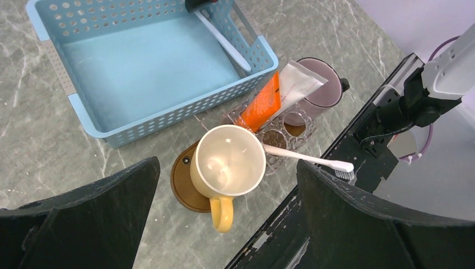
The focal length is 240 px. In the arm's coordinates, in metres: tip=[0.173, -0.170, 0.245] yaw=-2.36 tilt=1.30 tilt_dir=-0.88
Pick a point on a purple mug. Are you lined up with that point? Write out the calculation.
Purple mug: at (324, 99)
Spot straight below the gripper: (185, 203)
Offset right in the picture ≈ 0.206 m
Offset up in the picture ≈ 0.170 m
Picture right, in the arm's axes = (cos(yaw), sin(yaw)) = (cos(-2.36), sin(-2.36)) = (-0.710, -0.704)
Picture up, in the arm's axes = (-sin(yaw), cos(yaw)) = (0.704, -0.710)
Move = offset right × picture right + offset up × picture up = 0.206 × (-0.710, -0.704) + 0.170 × (0.704, -0.710) = (-0.027, -0.266) m
Goal = tip + move = (0.173, -0.170) + (-0.027, -0.266) = (0.146, -0.436) m
Length of the move = √((-0.027)² + (-0.266)²) = 0.267 m
Lined up (within 0.02 m)? 0.267 ≥ 0.02, so no
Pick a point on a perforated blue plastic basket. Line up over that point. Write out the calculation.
Perforated blue plastic basket: at (145, 70)
Spot straight below the gripper: (185, 203)
Offset right in the picture ≈ -0.083 m
Offset up in the picture ≈ 0.216 m
Picture right, in the arm's axes = (cos(yaw), sin(yaw)) = (cos(-2.36), sin(-2.36)) = (-0.710, -0.704)
Picture up, in the arm's axes = (-sin(yaw), cos(yaw)) = (0.704, -0.710)
Move = offset right × picture right + offset up × picture up = -0.083 × (-0.710, -0.704) + 0.216 × (0.704, -0.710) = (0.211, -0.095) m
Goal = tip + move = (0.173, -0.170) + (0.211, -0.095) = (0.384, -0.265) m
Length of the move = √(0.211² + (-0.095)²) = 0.231 m
Lined up to begin with (within 0.02 m)? 0.231 ≥ 0.02, so no
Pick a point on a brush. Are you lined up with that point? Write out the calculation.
Brush: at (343, 167)
Spot straight below the gripper: (185, 203)
Offset right in the picture ≈ 0.132 m
Offset up in the picture ≈ 0.022 m
Picture right, in the arm's axes = (cos(yaw), sin(yaw)) = (cos(-2.36), sin(-2.36)) = (-0.710, -0.704)
Picture up, in the arm's axes = (-sin(yaw), cos(yaw)) = (0.704, -0.710)
Move = offset right × picture right + offset up × picture up = 0.132 × (-0.710, -0.704) + 0.022 × (0.704, -0.710) = (-0.078, -0.109) m
Goal = tip + move = (0.173, -0.170) + (-0.078, -0.109) = (0.095, -0.279) m
Length of the move = √((-0.078)² + (-0.109)²) = 0.134 m
Lined up (within 0.02 m)? 0.134 ≥ 0.02, so no
